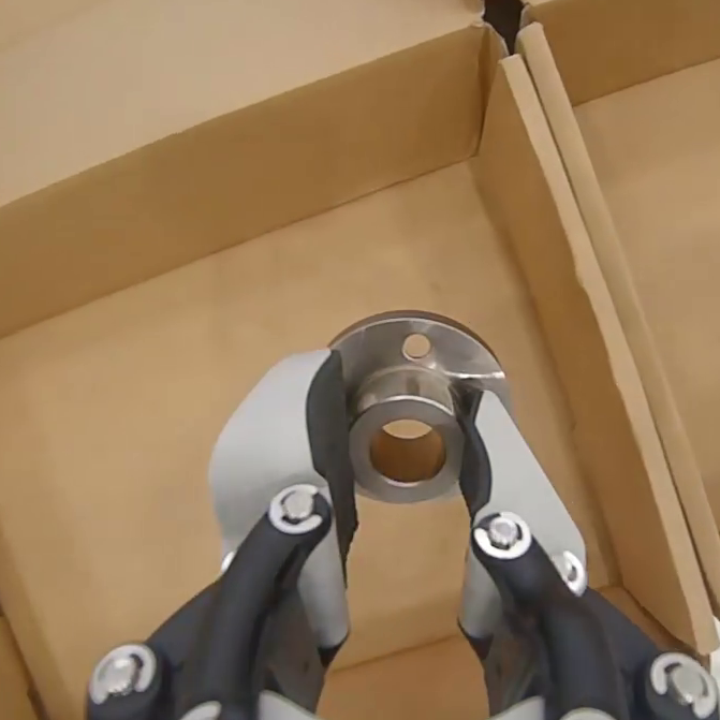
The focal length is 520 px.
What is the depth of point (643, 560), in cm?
19.0
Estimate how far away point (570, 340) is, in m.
0.19
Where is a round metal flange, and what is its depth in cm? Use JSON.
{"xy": [410, 366], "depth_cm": 12.7}
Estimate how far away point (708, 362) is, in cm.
22.7
